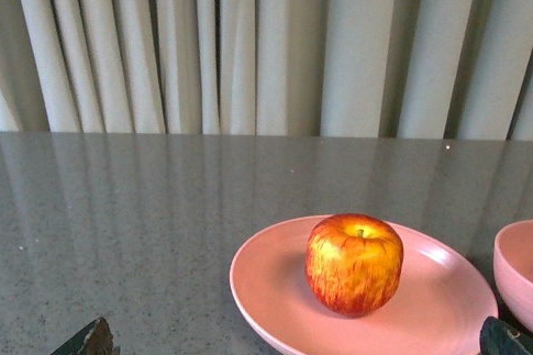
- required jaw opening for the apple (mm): 66
